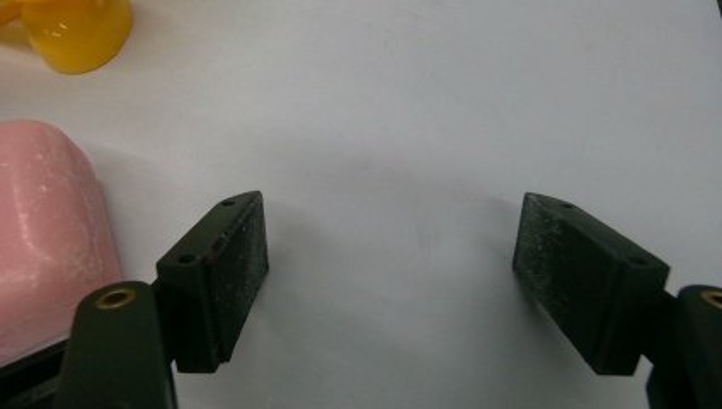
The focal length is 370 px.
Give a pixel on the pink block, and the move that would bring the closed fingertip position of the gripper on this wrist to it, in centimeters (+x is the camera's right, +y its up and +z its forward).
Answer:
[46, 247], offset (-7.6, -0.1, -3.4)

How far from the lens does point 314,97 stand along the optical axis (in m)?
0.134

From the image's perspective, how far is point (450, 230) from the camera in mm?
111

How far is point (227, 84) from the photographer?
0.136 m

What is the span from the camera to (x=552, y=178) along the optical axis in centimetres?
12.0

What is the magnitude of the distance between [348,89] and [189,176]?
0.063 metres

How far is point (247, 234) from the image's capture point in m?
0.080

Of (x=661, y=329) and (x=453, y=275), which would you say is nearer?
(x=661, y=329)

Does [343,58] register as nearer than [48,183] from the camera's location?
No

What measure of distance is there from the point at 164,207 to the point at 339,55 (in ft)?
0.279

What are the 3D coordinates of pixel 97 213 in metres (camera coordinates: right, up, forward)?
(-0.069, -0.002, 0.097)

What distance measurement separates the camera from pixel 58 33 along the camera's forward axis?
130 millimetres

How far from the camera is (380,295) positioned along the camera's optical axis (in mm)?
101

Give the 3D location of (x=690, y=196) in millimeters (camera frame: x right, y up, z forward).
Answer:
(107, 3, 119)

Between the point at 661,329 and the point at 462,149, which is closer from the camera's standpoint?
the point at 661,329

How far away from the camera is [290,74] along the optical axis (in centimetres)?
13.9

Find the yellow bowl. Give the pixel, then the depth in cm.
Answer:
[77, 29], 13.2 cm

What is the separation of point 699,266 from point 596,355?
0.070 m

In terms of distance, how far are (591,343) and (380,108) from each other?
95 millimetres
